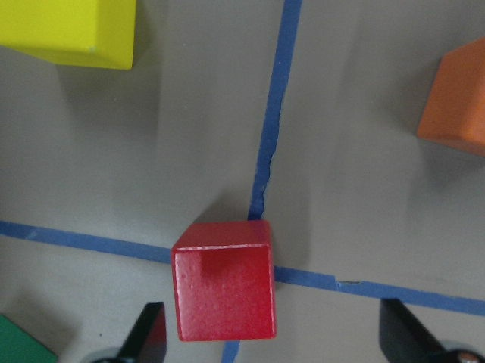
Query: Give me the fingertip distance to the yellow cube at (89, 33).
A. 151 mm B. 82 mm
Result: A
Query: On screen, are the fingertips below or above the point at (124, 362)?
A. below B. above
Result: B
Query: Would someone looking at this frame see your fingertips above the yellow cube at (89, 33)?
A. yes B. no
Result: B
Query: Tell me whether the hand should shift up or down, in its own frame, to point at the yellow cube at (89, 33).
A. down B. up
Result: B
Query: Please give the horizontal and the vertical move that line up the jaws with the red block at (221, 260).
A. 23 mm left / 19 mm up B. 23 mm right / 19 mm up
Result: A
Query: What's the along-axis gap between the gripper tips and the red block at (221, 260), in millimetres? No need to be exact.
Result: 12 mm
